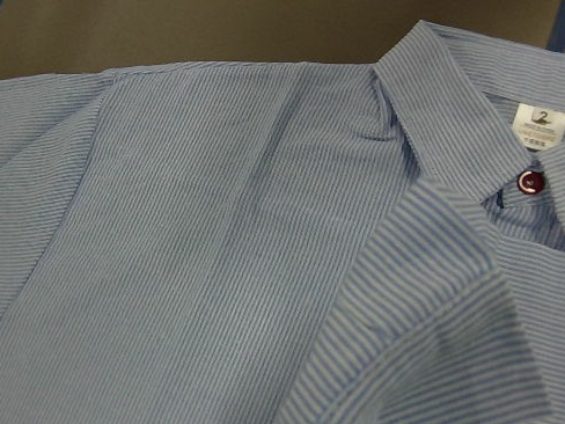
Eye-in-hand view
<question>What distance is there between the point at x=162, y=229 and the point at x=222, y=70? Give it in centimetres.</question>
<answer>11 cm</answer>
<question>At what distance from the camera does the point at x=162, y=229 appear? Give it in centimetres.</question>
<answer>32 cm</answer>
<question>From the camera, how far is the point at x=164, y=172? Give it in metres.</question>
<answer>0.33 m</answer>
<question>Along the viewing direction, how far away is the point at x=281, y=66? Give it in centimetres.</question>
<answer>34 cm</answer>
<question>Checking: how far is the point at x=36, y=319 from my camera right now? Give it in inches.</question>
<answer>12 in</answer>
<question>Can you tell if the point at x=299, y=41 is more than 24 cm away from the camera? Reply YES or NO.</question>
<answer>YES</answer>
